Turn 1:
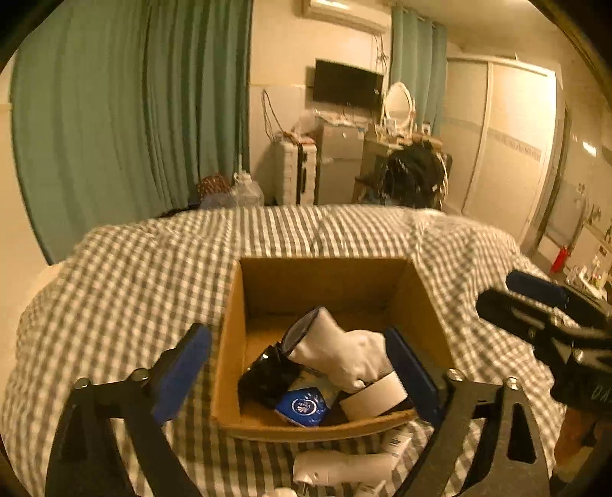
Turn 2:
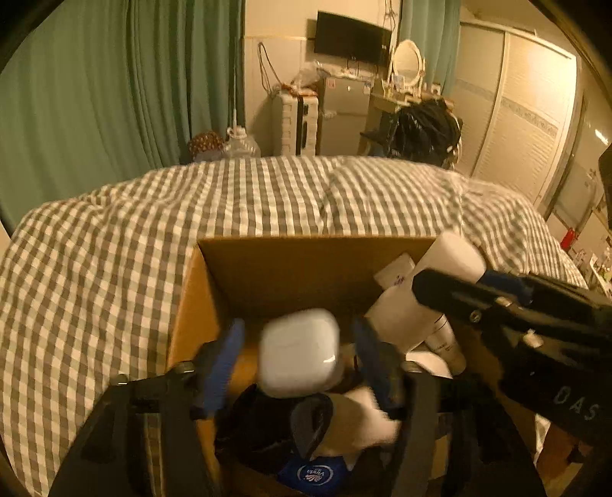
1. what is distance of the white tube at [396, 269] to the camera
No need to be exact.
~16 centimeters.
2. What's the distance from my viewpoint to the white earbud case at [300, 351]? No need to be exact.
~10 centimeters.
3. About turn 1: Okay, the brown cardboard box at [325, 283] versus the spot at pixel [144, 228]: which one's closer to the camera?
The brown cardboard box at [325, 283].
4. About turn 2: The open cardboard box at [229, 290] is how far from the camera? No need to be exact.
~17 centimeters.
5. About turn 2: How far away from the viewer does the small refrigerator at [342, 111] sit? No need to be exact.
~147 centimeters.
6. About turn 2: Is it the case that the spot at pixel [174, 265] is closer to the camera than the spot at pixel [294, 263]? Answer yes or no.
No.
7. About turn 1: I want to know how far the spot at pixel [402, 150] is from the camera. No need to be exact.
~125 centimeters.
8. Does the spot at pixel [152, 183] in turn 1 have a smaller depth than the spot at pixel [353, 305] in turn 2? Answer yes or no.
No.
